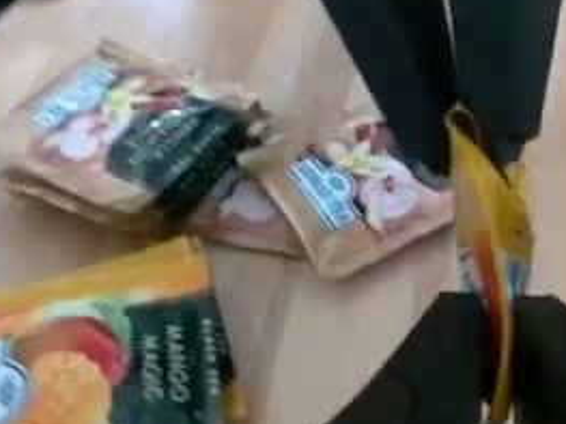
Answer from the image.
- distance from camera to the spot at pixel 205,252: 24.1 cm
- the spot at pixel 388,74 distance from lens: 9.5 cm
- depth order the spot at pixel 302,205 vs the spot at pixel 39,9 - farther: the spot at pixel 39,9
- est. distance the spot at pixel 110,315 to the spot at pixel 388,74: 13.7 cm
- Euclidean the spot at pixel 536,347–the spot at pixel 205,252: 16.9 cm
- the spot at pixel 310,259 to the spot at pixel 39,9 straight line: 22.4 cm
